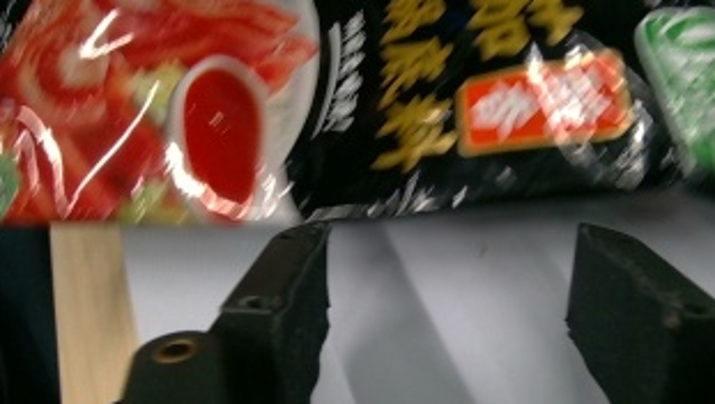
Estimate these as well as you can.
Could you work out the distance between the spot at (237, 8) and the spot at (444, 391)?
A: 0.015 m
B: 0.058 m
C: 0.112 m
D: 0.030 m
C

Please identify which of the spot at (309, 368) and the spot at (594, 79) is nearest the camera.
A: the spot at (309, 368)
B: the spot at (594, 79)
A

Find the depth of the spot at (677, 359).
A: 0.059 m
B: 0.114 m
A

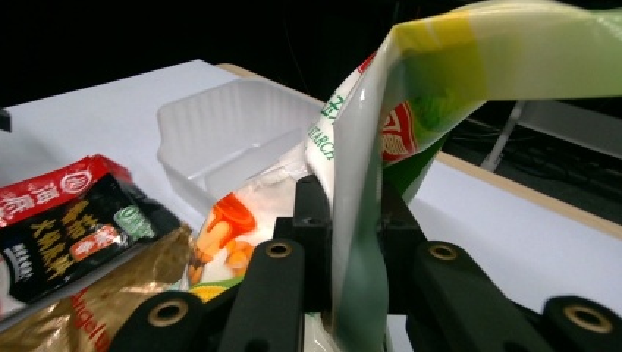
Could you work out the distance between the spot at (405, 253) and the spot at (200, 85)?
A: 0.557 m
B: 1.068 m
A

Please identify which of the spot at (200, 85) and the spot at (87, 226) is nearest the camera.
A: the spot at (87, 226)
B: the spot at (200, 85)
A

Find the depth of the spot at (471, 144).
A: 1.732 m
B: 0.401 m
C: 3.602 m
D: 0.833 m
A

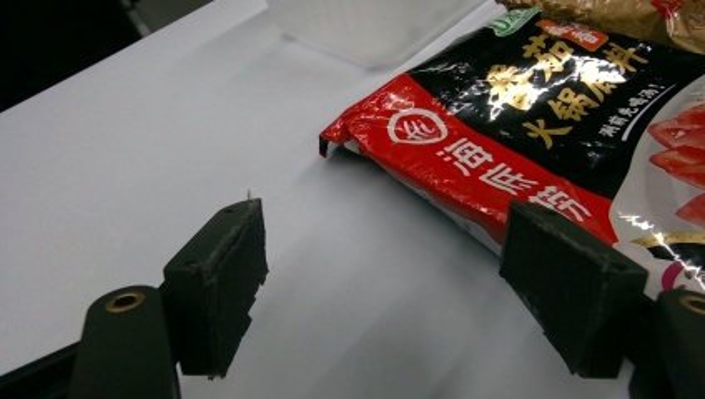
Could you work out the distance between the spot at (7, 170) and the spot at (203, 167)?
A: 0.266 m
B: 0.155 m
C: 0.782 m
D: 0.456 m
B

Please identify which of the spot at (195, 34) and the spot at (203, 167) is nearest the camera.
A: the spot at (203, 167)
B: the spot at (195, 34)
A

Find the depth of the spot at (662, 216).
A: 0.114 m
B: 0.030 m
C: 0.016 m
D: 0.059 m
A

